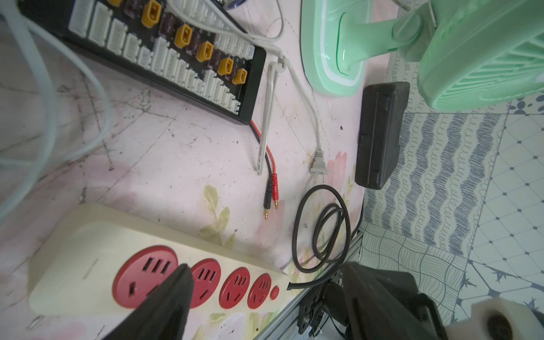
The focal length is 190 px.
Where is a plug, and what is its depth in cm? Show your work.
Position in the image: (318, 169)
Opposite edges: (318, 174), (320, 149)
Size in the image = sqrt((320 - 318)**2 + (174 - 149)**2) = 25 px
Actual size ~ 4.0 cm
Distance = focal length * actual size / size in the image = 190 * 4.0 / 25 = 30.4 cm
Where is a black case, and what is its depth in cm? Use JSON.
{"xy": [384, 97], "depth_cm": 40.7}
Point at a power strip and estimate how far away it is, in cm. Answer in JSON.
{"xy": [108, 255], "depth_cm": 10.6}
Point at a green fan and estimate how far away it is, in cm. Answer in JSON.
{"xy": [475, 43], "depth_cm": 14.7}
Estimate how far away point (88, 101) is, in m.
0.11
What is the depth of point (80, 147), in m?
0.11
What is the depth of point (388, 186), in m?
0.63
